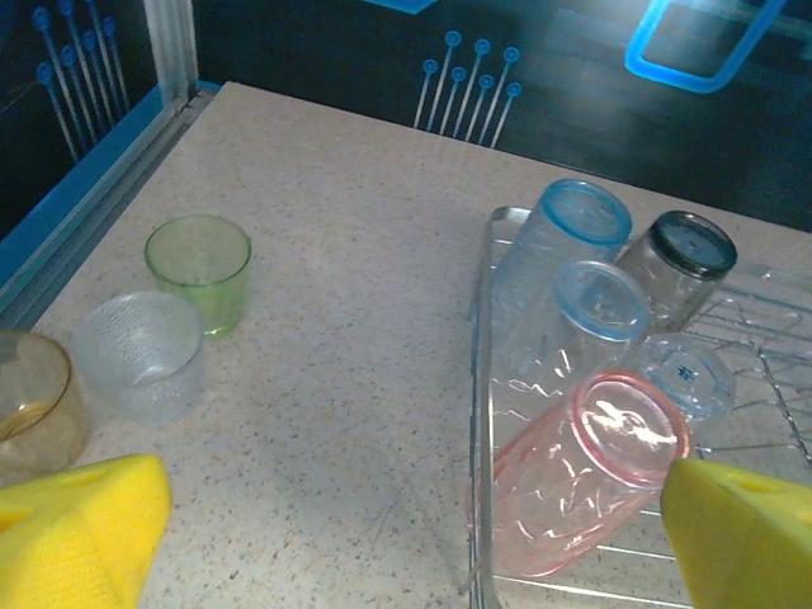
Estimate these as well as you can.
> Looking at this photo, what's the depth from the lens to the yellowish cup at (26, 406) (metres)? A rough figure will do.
Approximately 0.33 metres.
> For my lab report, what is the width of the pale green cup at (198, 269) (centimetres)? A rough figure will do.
Looks like 8 centimetres.
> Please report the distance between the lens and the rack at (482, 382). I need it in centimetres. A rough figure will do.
About 30 centimetres.
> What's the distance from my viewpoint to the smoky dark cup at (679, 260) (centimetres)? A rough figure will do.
It's 33 centimetres away.
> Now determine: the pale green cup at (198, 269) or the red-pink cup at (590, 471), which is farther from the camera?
The pale green cup, I'd say.
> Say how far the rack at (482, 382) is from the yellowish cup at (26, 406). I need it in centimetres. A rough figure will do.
approx 30 centimetres
